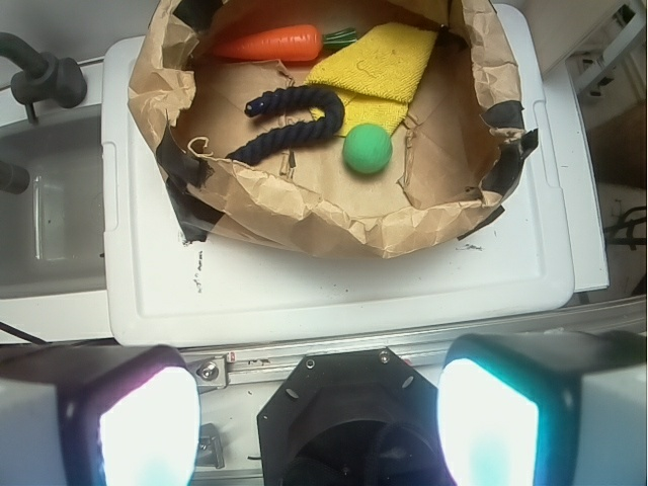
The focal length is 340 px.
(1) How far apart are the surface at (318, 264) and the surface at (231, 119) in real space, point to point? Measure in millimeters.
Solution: My estimate is 154 mm.
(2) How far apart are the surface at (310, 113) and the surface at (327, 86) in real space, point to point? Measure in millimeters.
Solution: My estimate is 29 mm.
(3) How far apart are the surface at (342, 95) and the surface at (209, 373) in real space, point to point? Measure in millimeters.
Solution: My estimate is 282 mm.
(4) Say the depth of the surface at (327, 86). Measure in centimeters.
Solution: Its depth is about 29.6 cm.
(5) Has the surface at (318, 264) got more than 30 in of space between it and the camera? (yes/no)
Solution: no
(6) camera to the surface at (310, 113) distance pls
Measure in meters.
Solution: That's 0.299 m.
